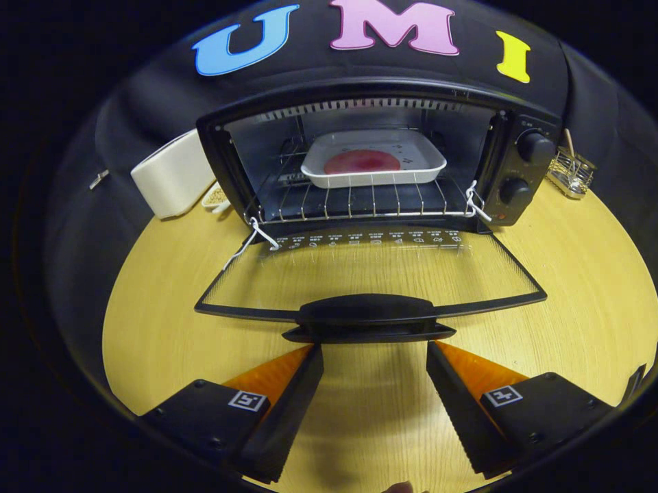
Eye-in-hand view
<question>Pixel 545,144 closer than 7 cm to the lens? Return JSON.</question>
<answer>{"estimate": false}</answer>
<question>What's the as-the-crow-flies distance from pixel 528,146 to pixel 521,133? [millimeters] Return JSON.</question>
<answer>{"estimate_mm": 15}</answer>
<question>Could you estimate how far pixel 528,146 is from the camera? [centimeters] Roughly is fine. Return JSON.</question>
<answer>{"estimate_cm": 12}</answer>
